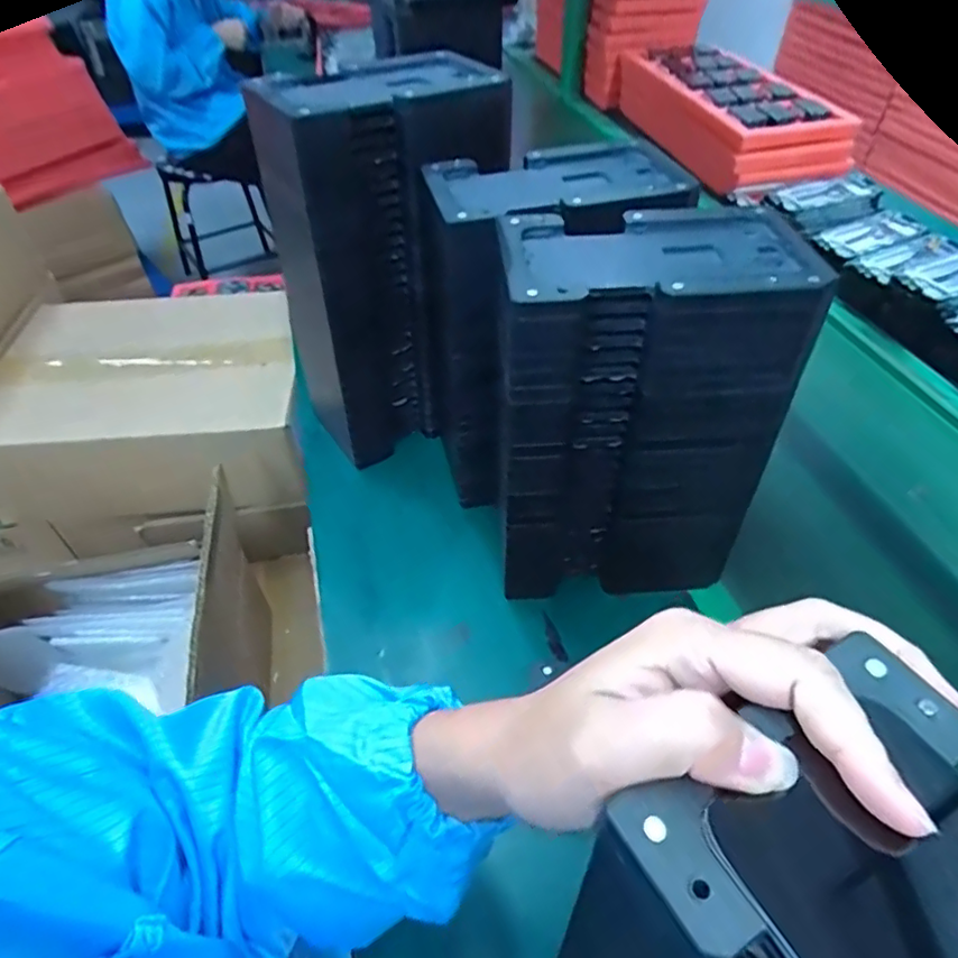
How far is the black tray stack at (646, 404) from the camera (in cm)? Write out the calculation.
Opposite edges: (666, 209), (666, 591)
Physical size ≈ 29.1 cm
Size in the image = 591 - 209 = 382 px
Focal length ≈ 650 px
Depth = focal length · physical size / size in the image = 650 · 29.1 / 382 = 49.5 cm
